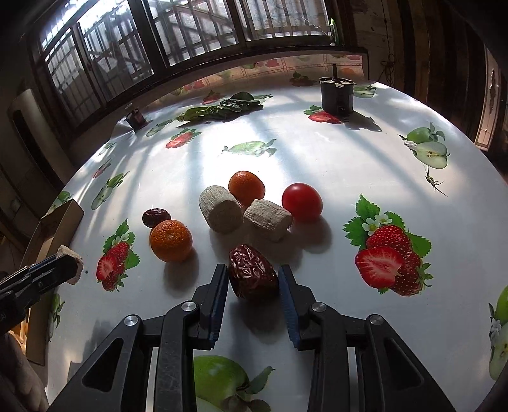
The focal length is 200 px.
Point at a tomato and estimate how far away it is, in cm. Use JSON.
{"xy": [302, 202], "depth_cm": 13.8}
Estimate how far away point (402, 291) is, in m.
0.097
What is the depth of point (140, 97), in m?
1.030
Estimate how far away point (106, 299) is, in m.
0.145
